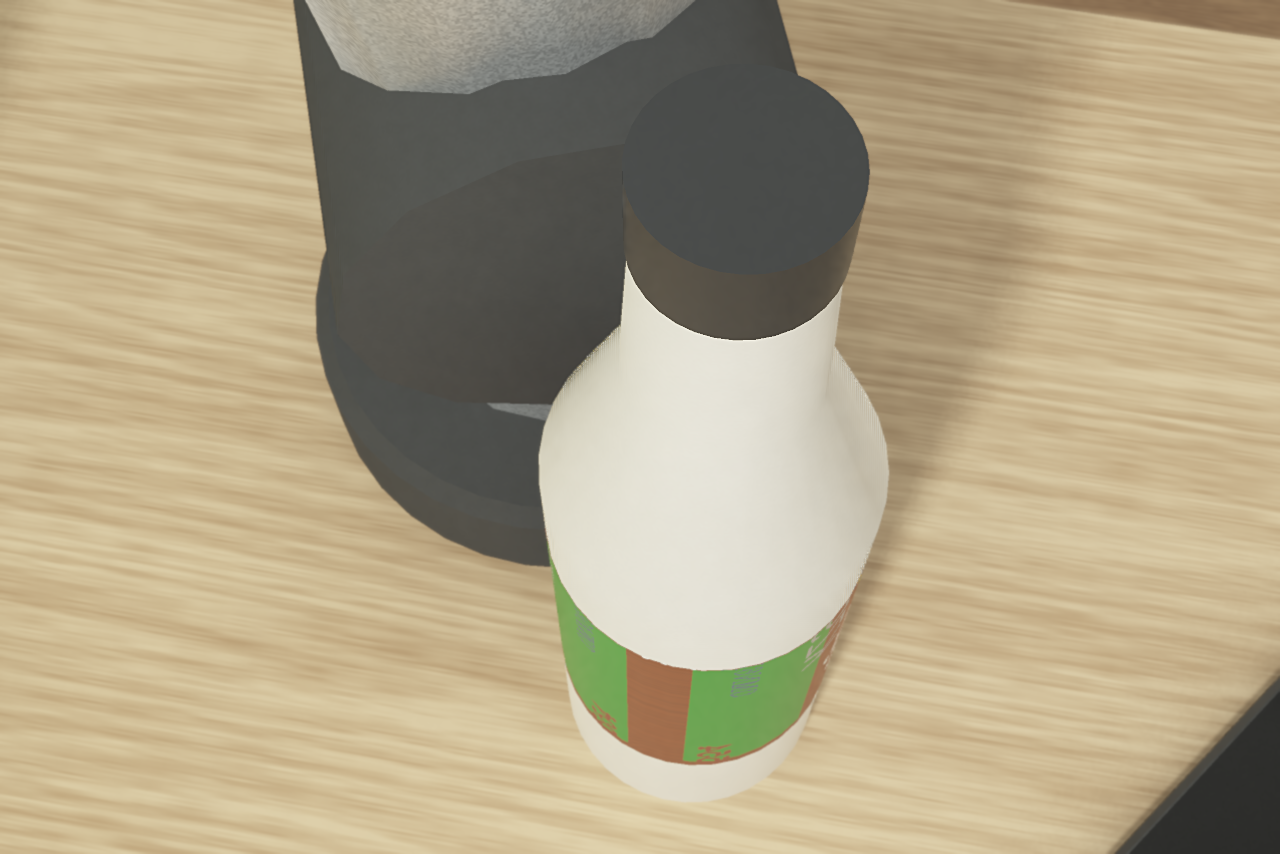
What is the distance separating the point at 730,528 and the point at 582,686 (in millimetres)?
109

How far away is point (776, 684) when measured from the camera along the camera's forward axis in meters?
0.316

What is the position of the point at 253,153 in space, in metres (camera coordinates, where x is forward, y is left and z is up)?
(0.476, 0.110, 0.077)

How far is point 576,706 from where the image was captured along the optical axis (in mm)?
387

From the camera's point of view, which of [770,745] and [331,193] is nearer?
[331,193]

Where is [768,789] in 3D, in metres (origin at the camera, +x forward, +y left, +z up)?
(0.403, -0.031, -0.087)

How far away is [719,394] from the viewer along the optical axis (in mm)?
228

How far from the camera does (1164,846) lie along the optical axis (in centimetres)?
39.0

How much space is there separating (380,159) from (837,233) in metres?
0.113

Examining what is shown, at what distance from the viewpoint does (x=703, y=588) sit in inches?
10.54

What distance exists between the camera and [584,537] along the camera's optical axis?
0.900 ft

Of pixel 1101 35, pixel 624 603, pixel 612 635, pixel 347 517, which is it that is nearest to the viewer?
pixel 624 603

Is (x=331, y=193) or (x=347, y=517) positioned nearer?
(x=331, y=193)

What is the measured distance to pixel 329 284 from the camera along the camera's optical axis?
419mm

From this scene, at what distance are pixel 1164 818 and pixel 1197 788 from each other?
1.1 centimetres

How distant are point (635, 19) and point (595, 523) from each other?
0.272ft

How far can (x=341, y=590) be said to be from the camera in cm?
42.4
